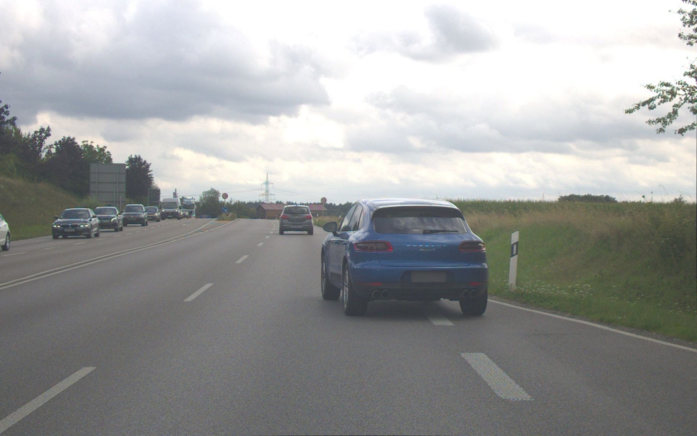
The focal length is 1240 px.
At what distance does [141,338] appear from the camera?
45.4ft

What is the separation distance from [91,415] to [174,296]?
10.8 meters

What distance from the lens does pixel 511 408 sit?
9237mm

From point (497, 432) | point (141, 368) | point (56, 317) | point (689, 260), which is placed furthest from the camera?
point (689, 260)

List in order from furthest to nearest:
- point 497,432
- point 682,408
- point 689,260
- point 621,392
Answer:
1. point 689,260
2. point 621,392
3. point 682,408
4. point 497,432

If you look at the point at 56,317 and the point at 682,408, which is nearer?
the point at 682,408

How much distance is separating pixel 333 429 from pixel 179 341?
18.1 feet

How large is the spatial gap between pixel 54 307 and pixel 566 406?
10707 millimetres

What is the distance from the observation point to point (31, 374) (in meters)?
11.2

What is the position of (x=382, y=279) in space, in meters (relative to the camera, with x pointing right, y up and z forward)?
(0.45, -0.82, 15.57)

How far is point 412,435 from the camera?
26.9 feet

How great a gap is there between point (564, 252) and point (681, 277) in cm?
696

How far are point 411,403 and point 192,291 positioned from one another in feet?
38.4

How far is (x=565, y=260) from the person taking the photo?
92.3ft

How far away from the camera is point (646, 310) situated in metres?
17.6

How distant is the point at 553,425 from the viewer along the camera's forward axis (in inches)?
337

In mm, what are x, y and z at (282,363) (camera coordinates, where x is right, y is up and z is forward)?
(-595, -1407, 11744)

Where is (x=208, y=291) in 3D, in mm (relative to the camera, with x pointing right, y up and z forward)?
(-2285, -1293, 20696)

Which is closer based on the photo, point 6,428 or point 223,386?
point 6,428

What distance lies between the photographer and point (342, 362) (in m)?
11.9

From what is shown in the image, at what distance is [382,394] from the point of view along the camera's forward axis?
394 inches

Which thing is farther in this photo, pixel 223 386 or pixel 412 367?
pixel 412 367

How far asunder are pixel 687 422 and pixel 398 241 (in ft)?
23.2
